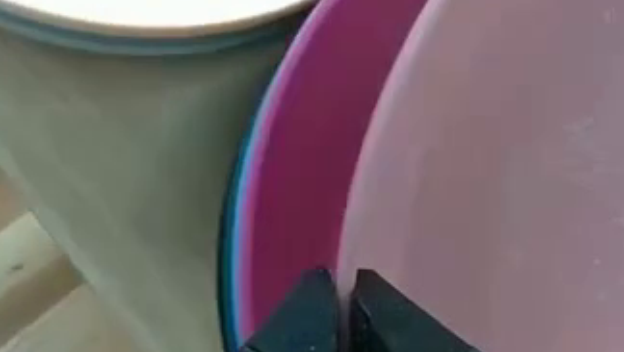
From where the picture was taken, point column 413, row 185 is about 11 centimeters away.
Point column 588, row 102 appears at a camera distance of 12 centimeters.
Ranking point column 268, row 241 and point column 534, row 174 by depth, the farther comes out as point column 268, row 241.
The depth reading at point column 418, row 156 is 11 centimeters.
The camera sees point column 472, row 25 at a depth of 11 centimeters.
